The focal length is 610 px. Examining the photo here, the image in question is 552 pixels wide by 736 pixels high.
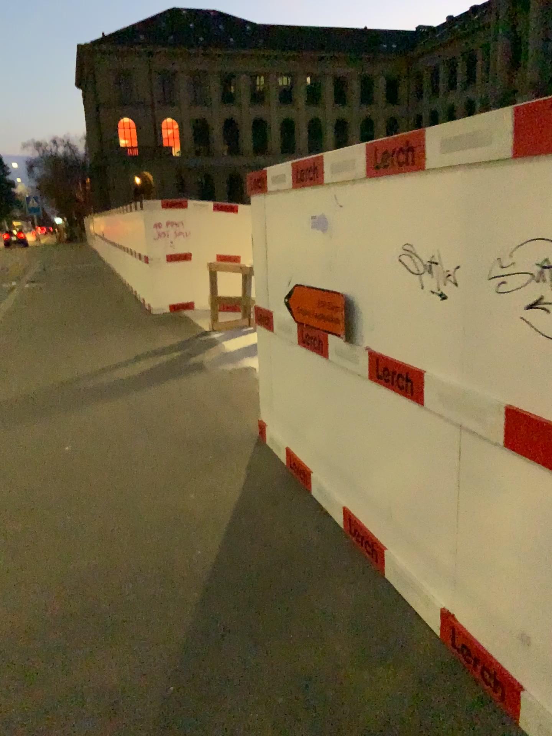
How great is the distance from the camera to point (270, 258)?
14.1 ft

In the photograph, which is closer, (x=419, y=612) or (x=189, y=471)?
(x=419, y=612)

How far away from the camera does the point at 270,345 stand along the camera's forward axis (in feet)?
14.8

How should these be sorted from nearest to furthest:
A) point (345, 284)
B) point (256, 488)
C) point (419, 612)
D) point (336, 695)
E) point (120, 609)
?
point (336, 695) < point (419, 612) < point (120, 609) < point (345, 284) < point (256, 488)

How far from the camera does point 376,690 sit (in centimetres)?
237

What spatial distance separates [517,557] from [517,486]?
259 millimetres

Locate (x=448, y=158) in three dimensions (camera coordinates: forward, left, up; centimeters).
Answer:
(218, -62, 72)

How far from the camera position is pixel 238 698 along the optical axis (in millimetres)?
2365

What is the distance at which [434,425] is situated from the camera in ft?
8.32

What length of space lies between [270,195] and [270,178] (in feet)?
0.39

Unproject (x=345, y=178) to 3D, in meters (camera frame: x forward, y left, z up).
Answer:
(3.06, -0.35, 0.91)

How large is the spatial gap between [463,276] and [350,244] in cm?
95

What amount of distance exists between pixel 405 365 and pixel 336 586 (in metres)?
1.18

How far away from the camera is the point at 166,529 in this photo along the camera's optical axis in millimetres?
3688

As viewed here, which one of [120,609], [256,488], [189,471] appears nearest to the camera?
[120,609]

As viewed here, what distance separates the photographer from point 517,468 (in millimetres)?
2057

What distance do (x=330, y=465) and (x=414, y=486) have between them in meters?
0.98

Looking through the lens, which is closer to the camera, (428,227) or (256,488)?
(428,227)

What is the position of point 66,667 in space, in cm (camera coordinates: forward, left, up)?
(259, 88, -130)

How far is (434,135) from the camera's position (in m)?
2.23

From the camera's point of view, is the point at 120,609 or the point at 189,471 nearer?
the point at 120,609

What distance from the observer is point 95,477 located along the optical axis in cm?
449

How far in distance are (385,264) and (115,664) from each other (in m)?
2.09
